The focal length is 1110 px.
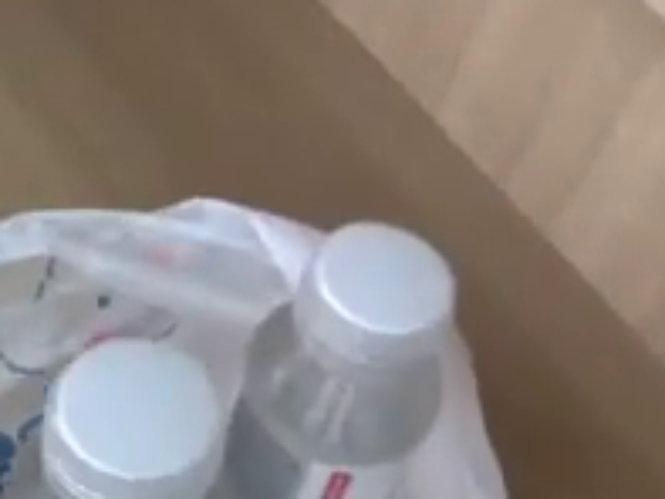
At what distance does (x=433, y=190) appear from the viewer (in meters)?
0.58

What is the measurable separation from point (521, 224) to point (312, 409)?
31.3cm

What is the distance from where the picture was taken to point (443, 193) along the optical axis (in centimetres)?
58.5

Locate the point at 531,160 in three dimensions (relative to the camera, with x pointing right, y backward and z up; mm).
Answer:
(100, -562, 45)

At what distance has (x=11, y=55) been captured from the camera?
0.58m

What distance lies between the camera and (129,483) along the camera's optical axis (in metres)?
0.23

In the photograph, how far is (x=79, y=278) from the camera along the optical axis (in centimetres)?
39.8

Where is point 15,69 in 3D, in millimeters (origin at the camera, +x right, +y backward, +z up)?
(-167, -576, 94)

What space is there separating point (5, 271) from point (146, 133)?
0.19 meters

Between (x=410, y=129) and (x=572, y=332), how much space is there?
0.479 ft

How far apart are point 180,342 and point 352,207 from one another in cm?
19.4

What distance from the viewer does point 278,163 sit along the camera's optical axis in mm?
578

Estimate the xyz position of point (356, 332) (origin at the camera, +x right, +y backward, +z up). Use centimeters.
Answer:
(0.5, -27.7, -2.1)

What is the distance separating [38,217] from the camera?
40.2 cm

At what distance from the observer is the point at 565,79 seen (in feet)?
1.73

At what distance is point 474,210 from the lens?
0.59 m
